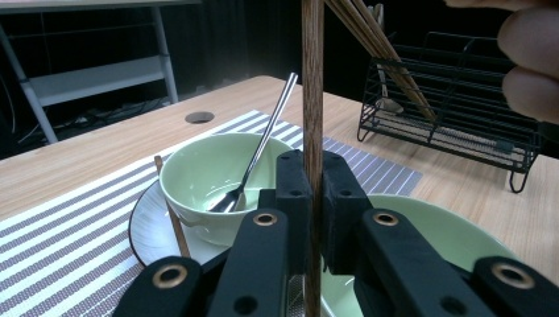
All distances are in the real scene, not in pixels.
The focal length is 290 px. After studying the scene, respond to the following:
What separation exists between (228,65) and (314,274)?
8.356 feet

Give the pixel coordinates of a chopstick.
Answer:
[313,99]

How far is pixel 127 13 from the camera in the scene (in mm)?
1705

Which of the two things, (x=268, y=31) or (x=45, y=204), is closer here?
(x=45, y=204)

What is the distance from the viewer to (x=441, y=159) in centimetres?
40.1

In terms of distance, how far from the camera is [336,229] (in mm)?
80

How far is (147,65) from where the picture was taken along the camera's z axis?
1.79m

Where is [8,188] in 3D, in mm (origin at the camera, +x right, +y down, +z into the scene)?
(-317, 34, 332)

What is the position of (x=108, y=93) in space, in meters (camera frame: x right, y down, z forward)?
(-1.182, -0.456, 1.962)

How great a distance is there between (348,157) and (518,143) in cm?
24.7

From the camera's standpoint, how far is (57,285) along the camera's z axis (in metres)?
0.23

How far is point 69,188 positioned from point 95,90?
1585mm

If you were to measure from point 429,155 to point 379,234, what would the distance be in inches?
15.44

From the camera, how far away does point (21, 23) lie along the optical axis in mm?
1422

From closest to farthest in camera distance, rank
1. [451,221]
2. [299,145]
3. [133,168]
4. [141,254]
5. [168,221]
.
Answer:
[451,221]
[141,254]
[168,221]
[133,168]
[299,145]

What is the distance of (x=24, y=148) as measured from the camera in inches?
59.31

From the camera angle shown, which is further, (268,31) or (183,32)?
(183,32)

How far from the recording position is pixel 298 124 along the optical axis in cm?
47.9
